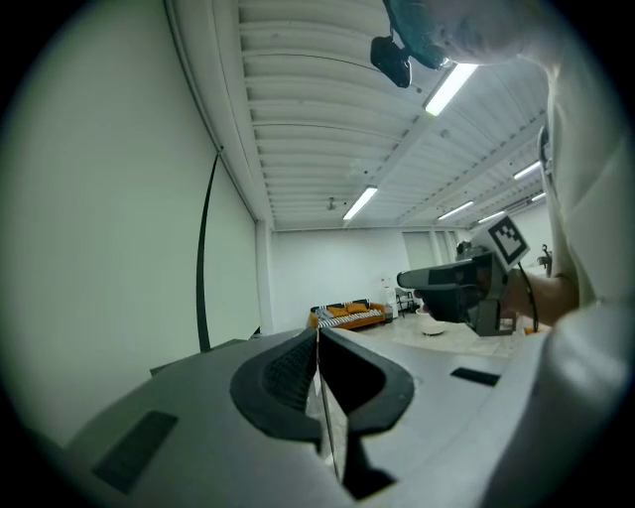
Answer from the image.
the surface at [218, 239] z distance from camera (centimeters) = 125.5
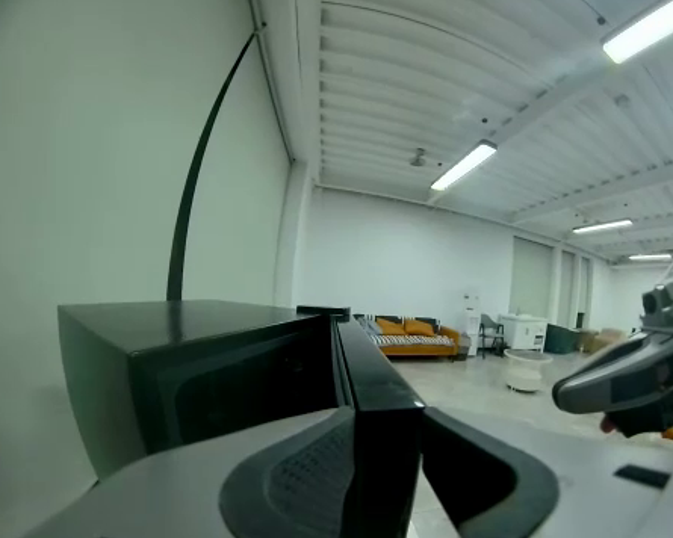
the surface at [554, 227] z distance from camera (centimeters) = 381.3
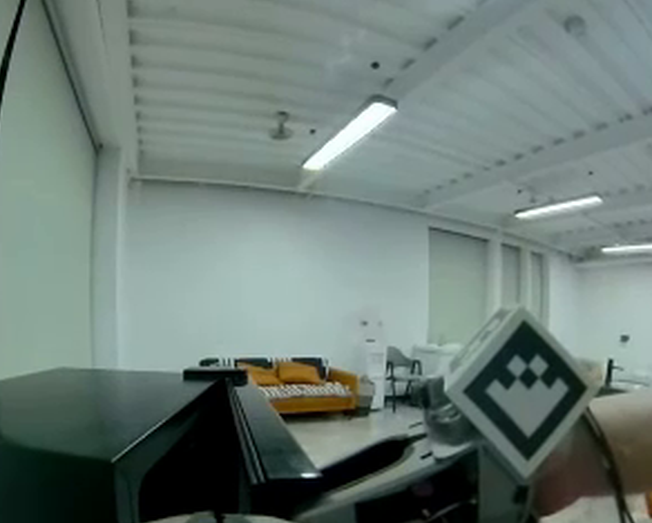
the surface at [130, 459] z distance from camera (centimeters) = 18.5
